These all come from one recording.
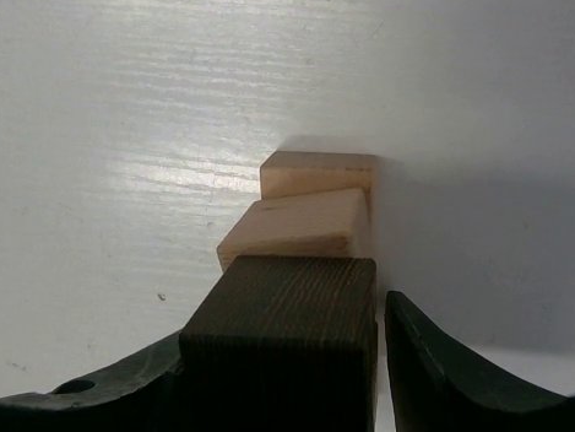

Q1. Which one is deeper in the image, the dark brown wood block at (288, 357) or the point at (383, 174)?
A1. The point at (383, 174)

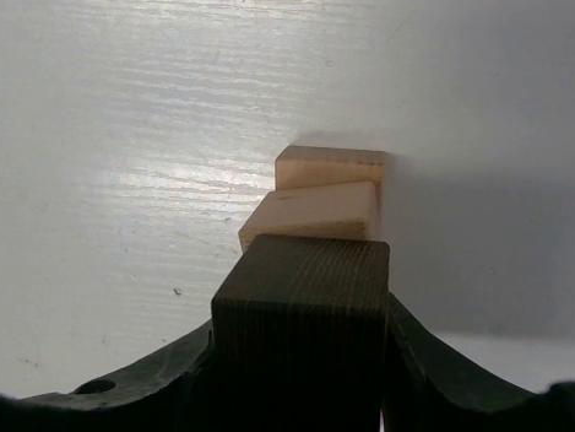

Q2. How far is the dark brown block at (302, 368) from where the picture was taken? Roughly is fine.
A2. ~8 centimetres

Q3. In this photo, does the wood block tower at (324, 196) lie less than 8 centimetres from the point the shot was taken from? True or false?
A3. False

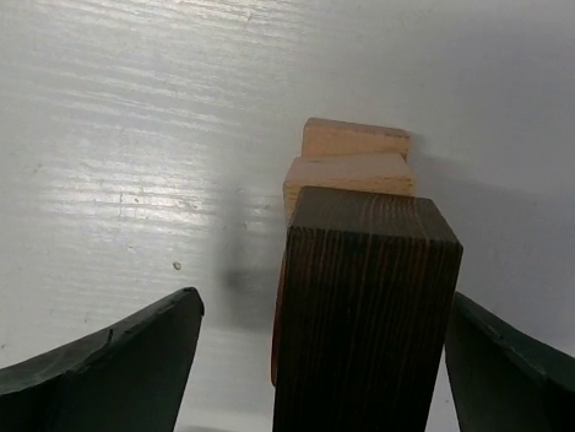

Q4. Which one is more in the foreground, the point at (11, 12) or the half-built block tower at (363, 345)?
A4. The half-built block tower at (363, 345)

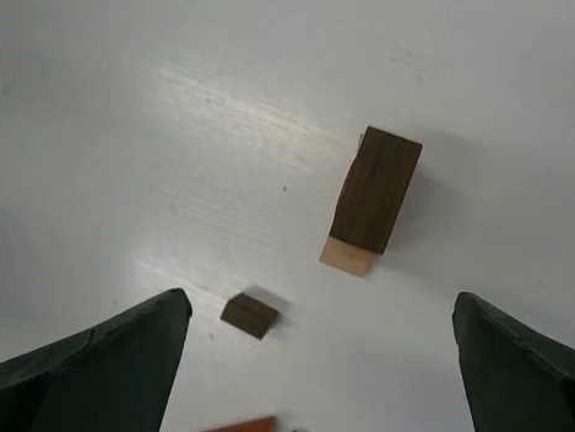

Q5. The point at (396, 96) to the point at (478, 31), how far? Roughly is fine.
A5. ~7 centimetres

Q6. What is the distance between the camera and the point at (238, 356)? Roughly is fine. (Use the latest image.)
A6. ~33 centimetres

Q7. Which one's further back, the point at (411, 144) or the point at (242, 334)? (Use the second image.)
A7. The point at (411, 144)

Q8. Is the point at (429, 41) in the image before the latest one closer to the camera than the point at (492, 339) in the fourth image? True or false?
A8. False

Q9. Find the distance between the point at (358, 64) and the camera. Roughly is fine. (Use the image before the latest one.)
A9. ~14 centimetres

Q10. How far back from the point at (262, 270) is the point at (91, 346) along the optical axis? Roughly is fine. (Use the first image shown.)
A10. ~9 centimetres

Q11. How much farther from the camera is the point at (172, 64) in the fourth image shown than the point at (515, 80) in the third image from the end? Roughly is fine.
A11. 21 centimetres

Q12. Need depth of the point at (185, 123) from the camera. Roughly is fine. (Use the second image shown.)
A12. ~15 centimetres

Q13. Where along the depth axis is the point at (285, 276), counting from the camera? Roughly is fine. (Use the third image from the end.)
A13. ~9 centimetres

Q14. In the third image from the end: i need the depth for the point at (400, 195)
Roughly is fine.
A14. ~14 centimetres

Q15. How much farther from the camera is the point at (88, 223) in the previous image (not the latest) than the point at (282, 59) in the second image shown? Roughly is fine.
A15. 3 centimetres

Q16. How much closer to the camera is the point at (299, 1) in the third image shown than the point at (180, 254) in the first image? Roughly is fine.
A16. 2 centimetres

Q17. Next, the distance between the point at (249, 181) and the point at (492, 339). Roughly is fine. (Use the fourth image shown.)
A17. ~24 centimetres

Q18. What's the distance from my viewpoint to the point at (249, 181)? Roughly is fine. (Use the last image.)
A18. ~33 centimetres

